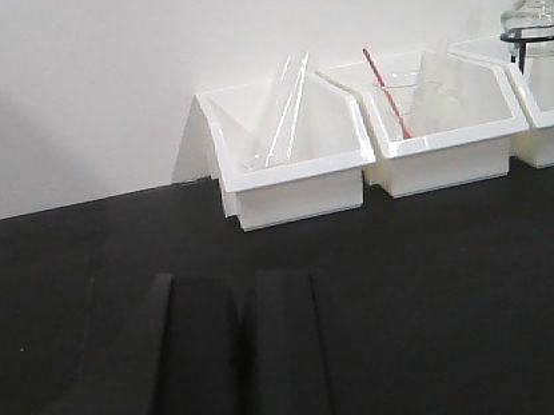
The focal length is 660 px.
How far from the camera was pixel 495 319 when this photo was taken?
471 millimetres

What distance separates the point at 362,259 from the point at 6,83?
47.8 centimetres

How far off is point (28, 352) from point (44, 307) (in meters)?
0.071

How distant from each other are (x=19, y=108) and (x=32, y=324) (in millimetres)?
327

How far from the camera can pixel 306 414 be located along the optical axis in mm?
83

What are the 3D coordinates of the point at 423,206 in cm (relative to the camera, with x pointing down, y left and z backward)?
(-0.2, -14.4, -66.3)

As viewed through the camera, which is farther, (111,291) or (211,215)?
(211,215)

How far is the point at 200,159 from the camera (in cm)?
84.7

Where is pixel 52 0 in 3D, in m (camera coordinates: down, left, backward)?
(-0.241, 0.261, -0.743)

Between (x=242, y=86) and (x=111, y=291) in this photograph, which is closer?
(x=111, y=291)

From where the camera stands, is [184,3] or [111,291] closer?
[111,291]

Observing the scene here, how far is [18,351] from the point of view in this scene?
522 mm

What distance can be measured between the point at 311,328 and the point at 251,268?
19.62 inches

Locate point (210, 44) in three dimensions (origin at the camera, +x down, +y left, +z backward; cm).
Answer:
(-20.1, 8.2, -80.0)

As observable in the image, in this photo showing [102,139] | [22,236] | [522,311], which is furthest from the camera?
[102,139]

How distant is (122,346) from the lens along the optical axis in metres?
0.095

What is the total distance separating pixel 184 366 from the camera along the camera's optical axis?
9.2 centimetres

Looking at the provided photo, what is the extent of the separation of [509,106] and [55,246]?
0.495 meters

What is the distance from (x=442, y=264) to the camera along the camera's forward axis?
552mm

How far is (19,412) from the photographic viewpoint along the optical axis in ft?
1.476

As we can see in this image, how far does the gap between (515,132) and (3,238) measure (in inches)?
22.36

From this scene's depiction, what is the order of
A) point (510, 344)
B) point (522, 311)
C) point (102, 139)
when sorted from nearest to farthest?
point (510, 344) → point (522, 311) → point (102, 139)

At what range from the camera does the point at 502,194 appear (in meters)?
0.665
